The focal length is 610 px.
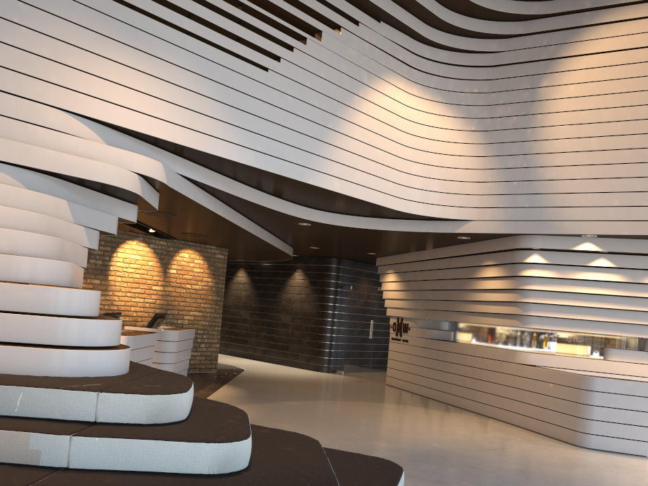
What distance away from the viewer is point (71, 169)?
5.02m

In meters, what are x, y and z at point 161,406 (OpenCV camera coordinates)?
(-0.88, 0.88, 3.23)

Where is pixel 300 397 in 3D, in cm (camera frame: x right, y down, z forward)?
(-37, 250, 965)

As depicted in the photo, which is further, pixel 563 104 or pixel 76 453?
pixel 563 104

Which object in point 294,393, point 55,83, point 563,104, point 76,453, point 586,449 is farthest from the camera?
point 294,393

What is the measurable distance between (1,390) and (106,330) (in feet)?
2.73

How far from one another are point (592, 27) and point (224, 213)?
5317mm

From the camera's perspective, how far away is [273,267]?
1554 cm

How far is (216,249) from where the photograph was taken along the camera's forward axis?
1233 centimetres

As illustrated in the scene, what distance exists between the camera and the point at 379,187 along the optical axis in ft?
26.6

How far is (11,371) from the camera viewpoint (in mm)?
3443

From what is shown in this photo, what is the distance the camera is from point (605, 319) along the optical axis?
27.4ft

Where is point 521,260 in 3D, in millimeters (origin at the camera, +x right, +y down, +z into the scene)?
(2763, 256, 8553)

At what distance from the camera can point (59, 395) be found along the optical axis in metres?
3.12

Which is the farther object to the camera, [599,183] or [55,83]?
[599,183]

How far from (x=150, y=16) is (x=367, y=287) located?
8.99 metres

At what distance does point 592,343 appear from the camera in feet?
28.9

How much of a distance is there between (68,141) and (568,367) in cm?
713

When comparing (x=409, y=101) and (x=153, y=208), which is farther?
(x=409, y=101)

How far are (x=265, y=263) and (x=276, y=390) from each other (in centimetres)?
595

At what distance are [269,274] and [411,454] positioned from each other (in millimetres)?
9721

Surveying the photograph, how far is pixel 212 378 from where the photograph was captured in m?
11.2

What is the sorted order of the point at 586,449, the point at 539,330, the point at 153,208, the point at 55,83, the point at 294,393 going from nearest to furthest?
the point at 55,83 < the point at 153,208 < the point at 586,449 < the point at 539,330 < the point at 294,393
